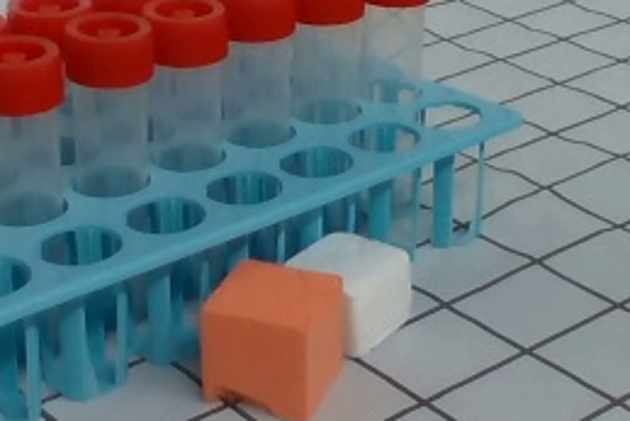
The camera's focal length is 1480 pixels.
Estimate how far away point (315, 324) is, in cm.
47.1
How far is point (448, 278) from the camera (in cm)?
56.4
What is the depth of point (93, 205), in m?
0.497
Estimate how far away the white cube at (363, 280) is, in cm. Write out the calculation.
True size ~ 4.1 cm
Edge pixels: (333, 234), (395, 330)
Size in pixels = sqrt((395 - 333)**2 + (330 - 234)**2) = 114 px
Distance = focal length * true size / size in pixels = 1480 * 4.1 / 114 = 53.2 cm
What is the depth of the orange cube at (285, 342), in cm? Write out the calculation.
True size ~ 4.9 cm
Edge pixels: (202, 328), (343, 352)
Size in pixels = sqrt((343 - 202)**2 + (352 - 328)**2) = 143 px
Distance = focal length * true size / size in pixels = 1480 * 4.9 / 143 = 50.7 cm
